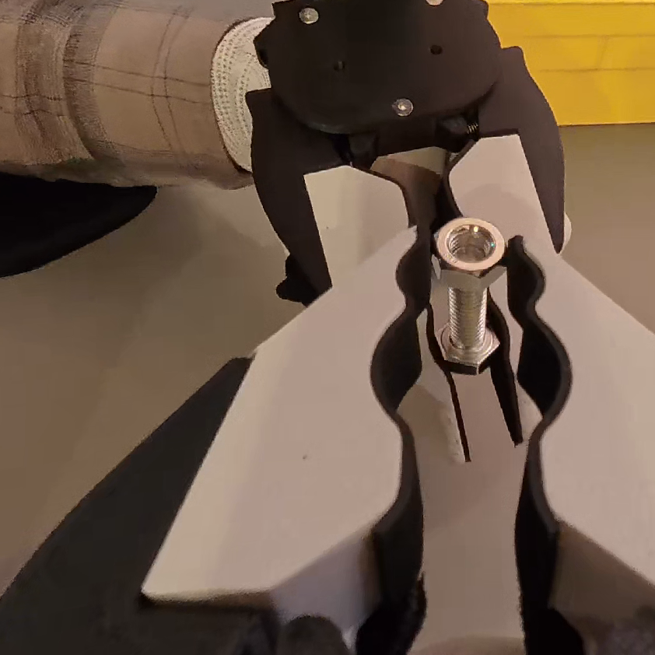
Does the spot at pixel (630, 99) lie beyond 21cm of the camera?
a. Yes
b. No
a

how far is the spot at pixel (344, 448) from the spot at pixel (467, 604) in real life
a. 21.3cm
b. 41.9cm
a

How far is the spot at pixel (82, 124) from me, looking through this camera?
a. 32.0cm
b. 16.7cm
a

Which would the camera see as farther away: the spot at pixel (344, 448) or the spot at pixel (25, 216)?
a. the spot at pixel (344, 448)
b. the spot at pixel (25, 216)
b

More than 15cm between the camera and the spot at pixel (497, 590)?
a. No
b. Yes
b

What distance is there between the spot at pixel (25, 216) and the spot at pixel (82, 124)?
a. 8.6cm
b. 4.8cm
a

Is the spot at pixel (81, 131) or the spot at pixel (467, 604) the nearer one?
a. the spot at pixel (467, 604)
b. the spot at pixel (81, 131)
a

